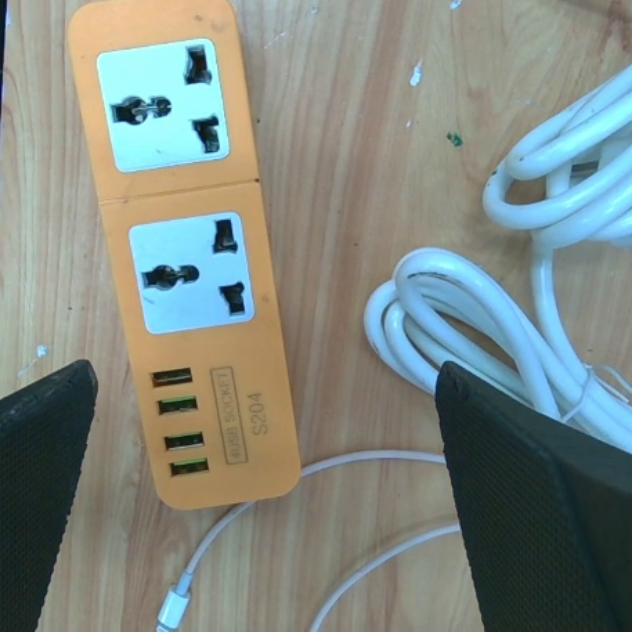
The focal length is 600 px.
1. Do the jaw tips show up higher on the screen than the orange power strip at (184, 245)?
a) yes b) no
b
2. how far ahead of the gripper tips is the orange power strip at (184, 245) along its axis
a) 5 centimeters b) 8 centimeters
a
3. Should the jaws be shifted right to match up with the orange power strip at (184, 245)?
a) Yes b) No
b
